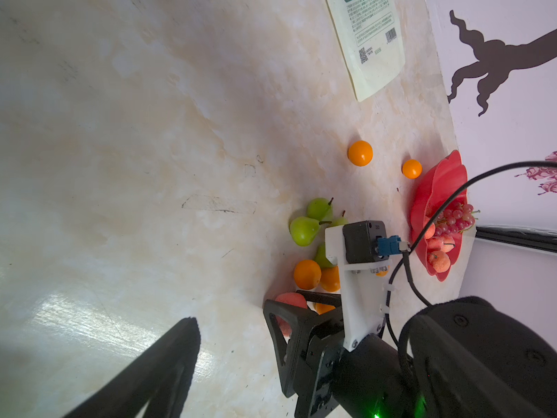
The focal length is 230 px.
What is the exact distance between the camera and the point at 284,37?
23.8 cm

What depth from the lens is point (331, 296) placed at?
25.1 cm

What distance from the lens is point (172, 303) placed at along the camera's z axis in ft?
0.690

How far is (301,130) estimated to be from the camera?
266 mm

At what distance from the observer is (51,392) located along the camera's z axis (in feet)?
0.574

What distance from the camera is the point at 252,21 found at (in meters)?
0.217

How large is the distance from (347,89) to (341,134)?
58mm

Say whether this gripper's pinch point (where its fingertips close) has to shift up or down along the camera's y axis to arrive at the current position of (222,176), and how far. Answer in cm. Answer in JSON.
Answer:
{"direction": "up", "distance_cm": 7.6}

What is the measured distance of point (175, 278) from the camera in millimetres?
209

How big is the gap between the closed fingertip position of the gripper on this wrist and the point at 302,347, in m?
0.105

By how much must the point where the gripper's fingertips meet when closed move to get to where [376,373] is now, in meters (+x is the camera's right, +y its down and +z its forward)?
(0.062, 0.063, 0.069)

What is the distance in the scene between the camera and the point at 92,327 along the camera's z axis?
18.2cm

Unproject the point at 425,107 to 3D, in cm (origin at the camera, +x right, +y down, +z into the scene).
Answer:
(30.2, -19.5, 44.1)

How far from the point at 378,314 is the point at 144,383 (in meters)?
0.165

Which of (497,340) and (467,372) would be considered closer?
(467,372)

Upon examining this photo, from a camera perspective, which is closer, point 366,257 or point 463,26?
point 366,257

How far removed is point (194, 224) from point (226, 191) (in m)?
0.039

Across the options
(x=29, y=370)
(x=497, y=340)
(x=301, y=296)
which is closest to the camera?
(x=497, y=340)

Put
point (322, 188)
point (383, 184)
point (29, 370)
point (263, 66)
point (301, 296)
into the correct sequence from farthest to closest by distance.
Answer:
point (383, 184), point (322, 188), point (301, 296), point (263, 66), point (29, 370)

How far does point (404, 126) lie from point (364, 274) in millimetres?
327

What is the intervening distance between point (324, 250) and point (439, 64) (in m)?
0.478

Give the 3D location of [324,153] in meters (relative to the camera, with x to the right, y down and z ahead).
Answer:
(0.060, -0.067, 0.291)

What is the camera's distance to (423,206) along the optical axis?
389mm

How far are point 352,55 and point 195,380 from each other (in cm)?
37.8

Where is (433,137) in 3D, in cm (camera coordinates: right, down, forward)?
(34.5, -14.8, 47.8)

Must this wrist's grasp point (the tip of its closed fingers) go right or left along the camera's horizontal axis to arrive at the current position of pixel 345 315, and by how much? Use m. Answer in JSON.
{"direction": "right", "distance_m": 0.044}
